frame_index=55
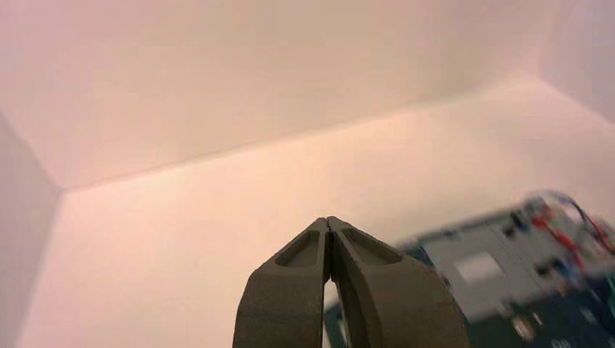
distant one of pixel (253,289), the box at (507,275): The box at (507,275).
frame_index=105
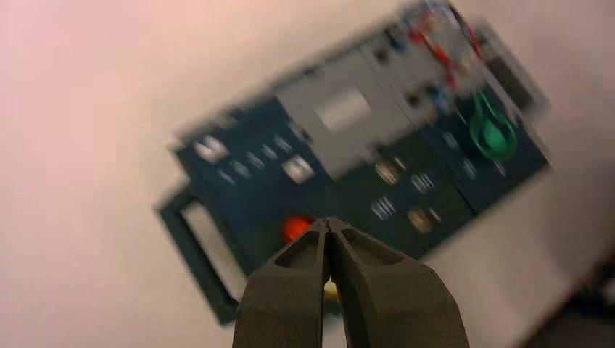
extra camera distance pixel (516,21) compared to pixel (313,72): 14 centimetres.
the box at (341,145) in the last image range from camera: 31 centimetres.
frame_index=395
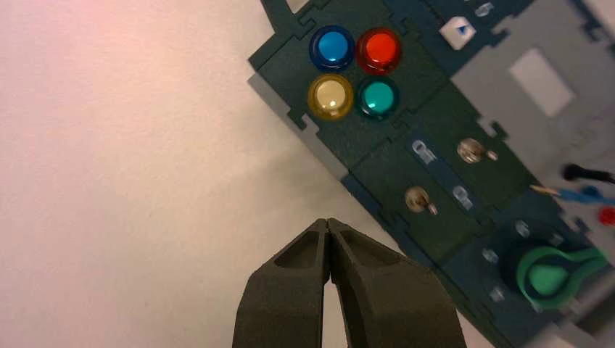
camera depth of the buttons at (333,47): 21 centimetres.
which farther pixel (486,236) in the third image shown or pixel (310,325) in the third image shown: Pixel (486,236) in the third image shown.
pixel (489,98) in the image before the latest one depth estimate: 33 centimetres.
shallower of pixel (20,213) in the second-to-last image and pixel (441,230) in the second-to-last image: Pixel (441,230) in the second-to-last image.
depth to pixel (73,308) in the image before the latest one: 32 centimetres.
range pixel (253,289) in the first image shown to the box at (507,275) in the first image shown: 40 centimetres.
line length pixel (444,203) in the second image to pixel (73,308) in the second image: 39 centimetres.
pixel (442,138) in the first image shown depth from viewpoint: 68 centimetres.
